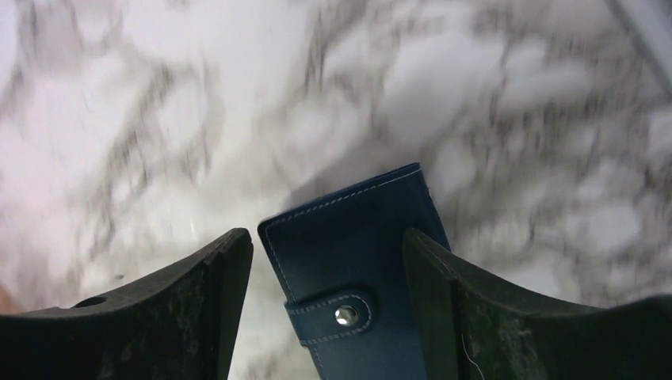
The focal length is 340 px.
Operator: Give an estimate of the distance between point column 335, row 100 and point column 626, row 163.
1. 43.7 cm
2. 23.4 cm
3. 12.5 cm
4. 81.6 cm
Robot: 3
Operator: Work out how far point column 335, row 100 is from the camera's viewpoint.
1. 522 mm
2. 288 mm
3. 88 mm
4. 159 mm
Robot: 4
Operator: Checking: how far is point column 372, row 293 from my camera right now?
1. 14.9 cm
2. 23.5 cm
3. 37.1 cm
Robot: 1
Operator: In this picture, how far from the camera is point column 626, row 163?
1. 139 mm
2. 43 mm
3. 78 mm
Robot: 1
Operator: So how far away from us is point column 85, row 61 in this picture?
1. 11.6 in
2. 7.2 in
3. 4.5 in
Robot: 2
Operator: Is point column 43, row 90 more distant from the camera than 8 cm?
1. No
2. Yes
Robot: 2
